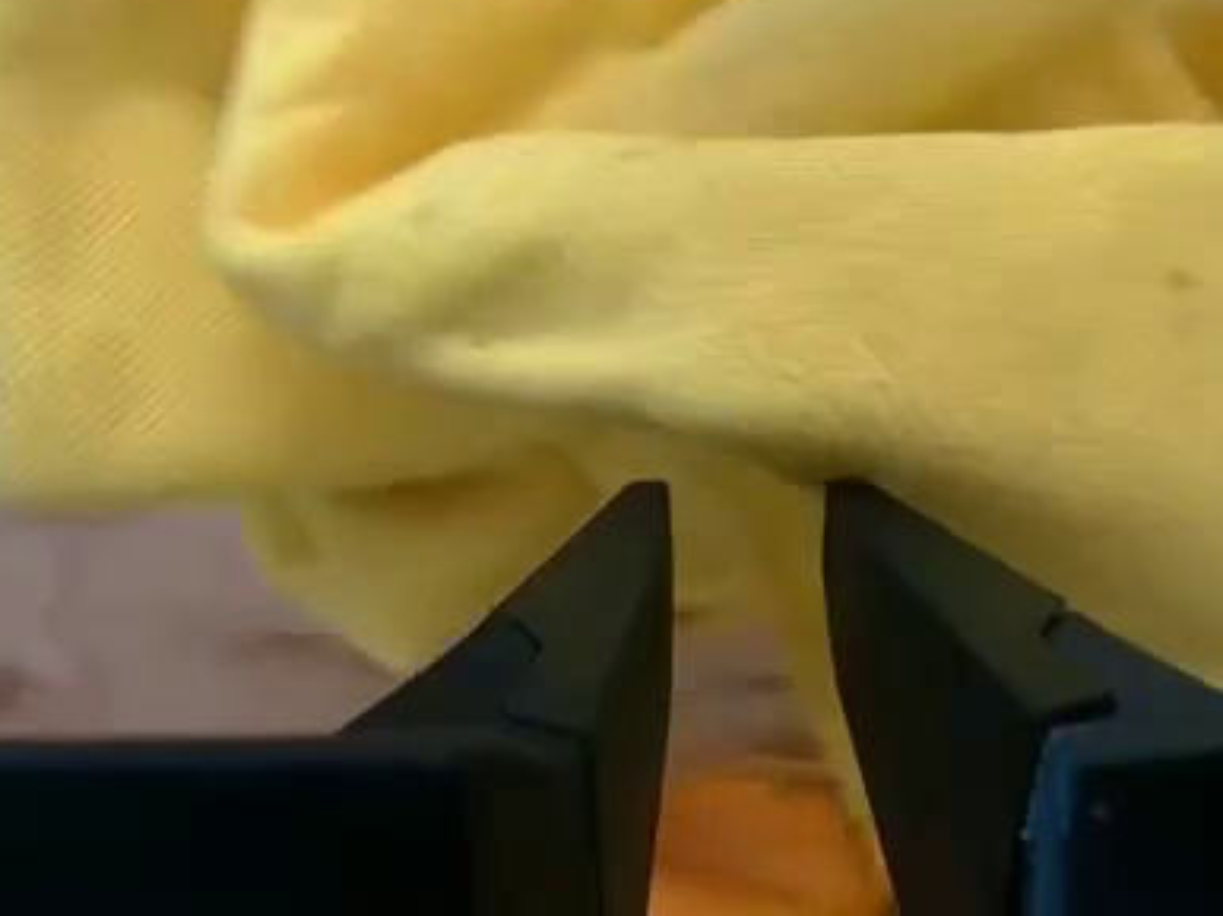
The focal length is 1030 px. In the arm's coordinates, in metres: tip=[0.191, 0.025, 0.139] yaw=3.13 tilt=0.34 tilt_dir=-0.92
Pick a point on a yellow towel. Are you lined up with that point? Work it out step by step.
Yellow towel: pixel (1177, 315)
Going straight down, the gripper lands at: (836, 365)
Error right in the picture ≈ 0.044 m
Error up in the picture ≈ 0.022 m
Picture right, in the arm's axes = (cos(yaw), sin(yaw)) = (cos(3.13), sin(3.13)) = (-1.000, 0.012)
Picture up, in the arm's axes = (-sin(yaw), cos(yaw)) = (-0.012, -1.000)
Move = error right × picture right + error up × picture up = 0.044 × (-1.000, 0.012) + 0.022 × (-0.012, -1.000) = (-0.044, -0.021) m
New position = tip + move = (0.191, 0.025) + (-0.044, -0.021) = (0.147, 0.004) m
Distance to move = √((-0.044)² + (-0.021)²) = 0.049 m
Lined up (within 0.02 m)? 0.049 ≥ 0.02, so no
